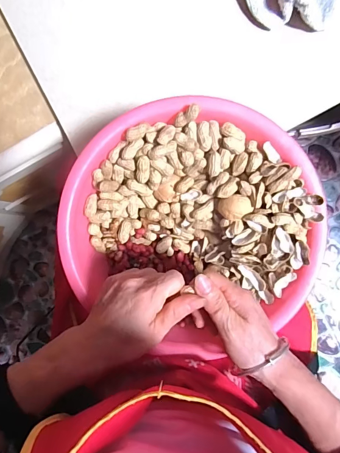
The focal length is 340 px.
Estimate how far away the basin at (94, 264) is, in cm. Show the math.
Endpoints: (56, 227), (327, 227)
True size ~ 29.7 cm
Size in the image = 327 - 56 = 271 px
Distance = focal length * true size / size in the image = 340 * 29.7 / 271 = 37.3 cm
